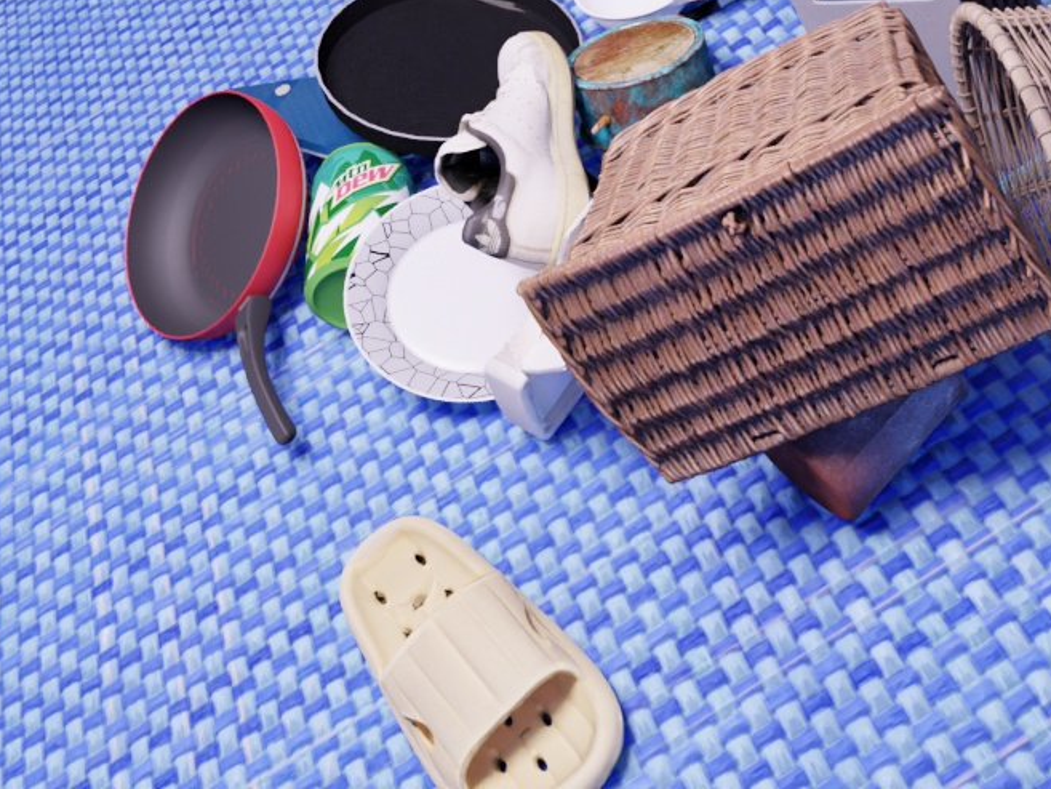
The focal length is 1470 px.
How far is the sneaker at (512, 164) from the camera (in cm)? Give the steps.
Opposite edges: (522, 31), (522, 265)
Physical size parallel to the image plane ≈ 17.2 cm
Size in the image = 265 - 31 = 234 px
Distance = focal length × physical size / size in the image = 1470 × 17.2 / 234 = 108.1 cm
